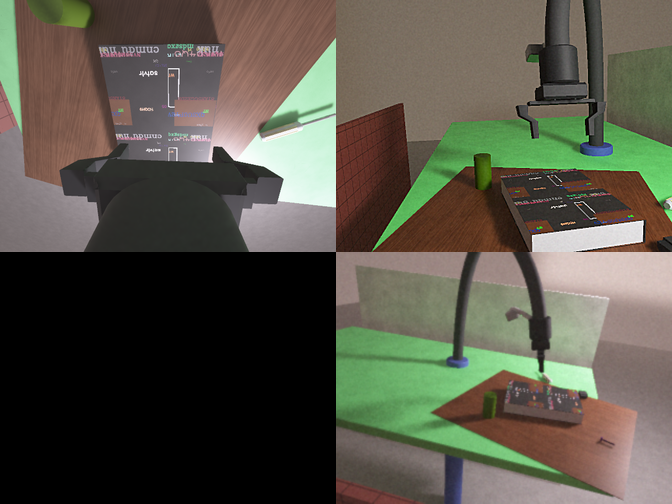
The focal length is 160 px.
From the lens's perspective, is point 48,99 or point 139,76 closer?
point 139,76

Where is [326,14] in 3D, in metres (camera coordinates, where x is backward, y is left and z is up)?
(-0.200, -0.201, 0.140)

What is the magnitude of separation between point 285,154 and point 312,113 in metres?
0.087

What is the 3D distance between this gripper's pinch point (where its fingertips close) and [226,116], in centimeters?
15.5

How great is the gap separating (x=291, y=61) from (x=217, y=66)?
118 millimetres

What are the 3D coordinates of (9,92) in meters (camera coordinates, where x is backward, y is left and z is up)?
(-0.273, 0.273, 0.057)

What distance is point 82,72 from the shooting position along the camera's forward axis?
248 millimetres

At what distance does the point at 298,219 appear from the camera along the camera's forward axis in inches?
65.82

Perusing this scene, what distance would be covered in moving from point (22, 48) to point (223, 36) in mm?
294

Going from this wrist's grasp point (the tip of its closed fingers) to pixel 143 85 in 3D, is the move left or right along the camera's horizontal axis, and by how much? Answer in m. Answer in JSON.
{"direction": "left", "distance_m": 0.037}

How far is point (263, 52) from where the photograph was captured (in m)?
0.224

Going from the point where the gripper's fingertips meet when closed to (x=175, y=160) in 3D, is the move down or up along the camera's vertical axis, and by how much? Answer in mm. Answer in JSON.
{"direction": "down", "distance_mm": 34}

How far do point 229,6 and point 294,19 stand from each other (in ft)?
0.284

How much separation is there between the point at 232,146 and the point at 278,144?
0.284 ft

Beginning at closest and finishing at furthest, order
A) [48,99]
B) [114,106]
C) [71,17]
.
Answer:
[71,17] → [114,106] → [48,99]

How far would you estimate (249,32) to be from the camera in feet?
0.697

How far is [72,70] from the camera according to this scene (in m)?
0.248

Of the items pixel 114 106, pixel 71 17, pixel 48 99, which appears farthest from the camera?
pixel 48 99

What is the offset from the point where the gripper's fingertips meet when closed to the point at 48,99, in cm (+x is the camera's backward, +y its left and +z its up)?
(-11.2, 20.8, 7.3)

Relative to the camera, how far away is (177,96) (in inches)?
8.87

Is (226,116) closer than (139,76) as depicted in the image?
No

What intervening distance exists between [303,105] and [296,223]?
2.152 m

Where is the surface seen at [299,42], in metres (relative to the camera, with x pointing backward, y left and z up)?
(-0.216, -0.179, 0.114)

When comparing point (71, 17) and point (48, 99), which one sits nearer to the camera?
point (71, 17)

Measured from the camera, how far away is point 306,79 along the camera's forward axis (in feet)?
0.786

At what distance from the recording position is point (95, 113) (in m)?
0.282

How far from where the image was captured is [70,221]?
6.203 feet
